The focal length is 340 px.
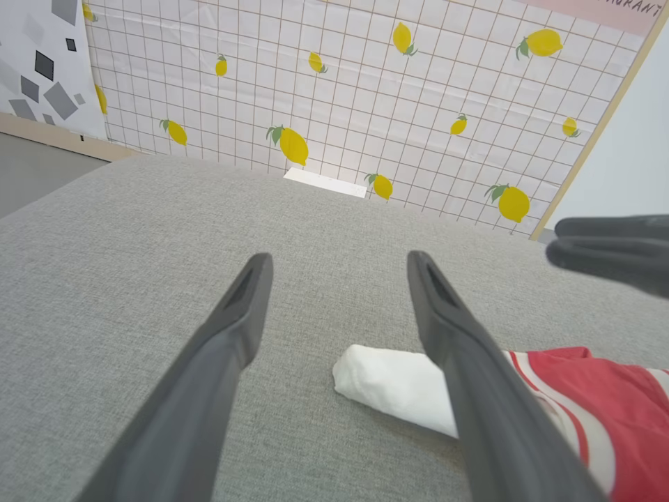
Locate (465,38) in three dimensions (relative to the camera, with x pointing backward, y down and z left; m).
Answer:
(-0.695, -0.448, -0.275)

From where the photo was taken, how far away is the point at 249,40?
76.7 centimetres

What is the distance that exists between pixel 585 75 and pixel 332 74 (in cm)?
54.0

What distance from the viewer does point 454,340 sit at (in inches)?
3.03

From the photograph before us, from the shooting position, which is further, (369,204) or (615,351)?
(369,204)

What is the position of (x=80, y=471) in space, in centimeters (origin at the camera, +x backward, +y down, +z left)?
(-15.0, 10.1, 11.6)

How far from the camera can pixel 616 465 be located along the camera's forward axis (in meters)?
0.142

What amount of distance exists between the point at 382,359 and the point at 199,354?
0.138 metres

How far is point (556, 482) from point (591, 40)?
0.902 metres

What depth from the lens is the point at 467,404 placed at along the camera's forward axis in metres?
0.069

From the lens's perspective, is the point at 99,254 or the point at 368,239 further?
the point at 368,239

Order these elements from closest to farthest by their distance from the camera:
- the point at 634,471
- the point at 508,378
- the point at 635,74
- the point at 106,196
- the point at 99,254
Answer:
the point at 508,378 → the point at 634,471 → the point at 99,254 → the point at 106,196 → the point at 635,74

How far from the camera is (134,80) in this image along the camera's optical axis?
0.872 metres

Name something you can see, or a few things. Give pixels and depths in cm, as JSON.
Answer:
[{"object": "lemon-printed grid panel", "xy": [368, 84], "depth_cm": 77.8}]

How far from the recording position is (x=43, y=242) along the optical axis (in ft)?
0.868

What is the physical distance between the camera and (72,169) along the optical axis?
995 mm

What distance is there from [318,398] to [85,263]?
0.203 meters

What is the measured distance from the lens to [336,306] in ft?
0.832
